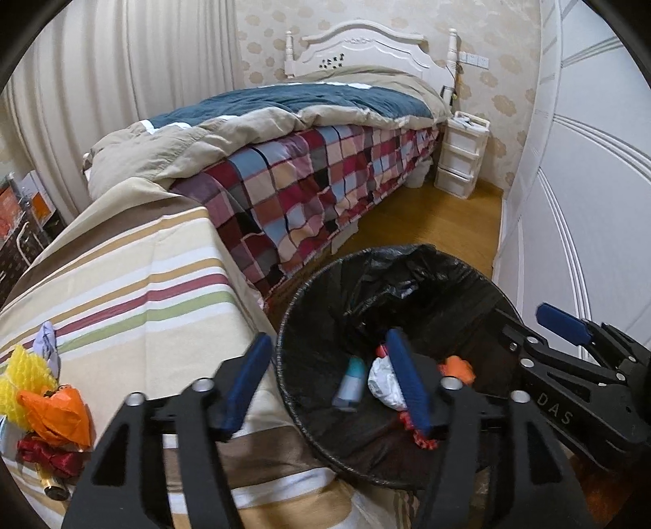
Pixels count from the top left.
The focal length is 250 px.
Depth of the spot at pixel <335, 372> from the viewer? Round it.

0.28 m

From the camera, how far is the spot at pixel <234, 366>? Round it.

0.09 m

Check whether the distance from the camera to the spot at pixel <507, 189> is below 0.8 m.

no

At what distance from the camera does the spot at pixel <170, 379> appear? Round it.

0.12 m

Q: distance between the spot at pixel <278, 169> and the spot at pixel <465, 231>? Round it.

1.18 m

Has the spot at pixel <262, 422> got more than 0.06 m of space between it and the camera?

yes

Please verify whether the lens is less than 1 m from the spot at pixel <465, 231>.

no

